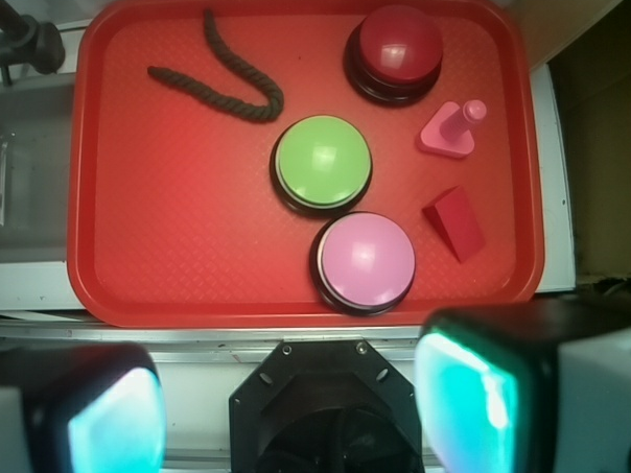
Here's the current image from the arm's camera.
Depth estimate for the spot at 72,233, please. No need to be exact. About 272 millimetres.
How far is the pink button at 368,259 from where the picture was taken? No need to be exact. About 267 millimetres.
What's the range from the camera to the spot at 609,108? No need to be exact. About 284 millimetres.
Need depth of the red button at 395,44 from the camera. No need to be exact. About 285 millimetres.
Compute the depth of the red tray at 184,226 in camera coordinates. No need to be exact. About 291 millimetres.
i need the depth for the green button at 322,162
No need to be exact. About 271 millimetres.
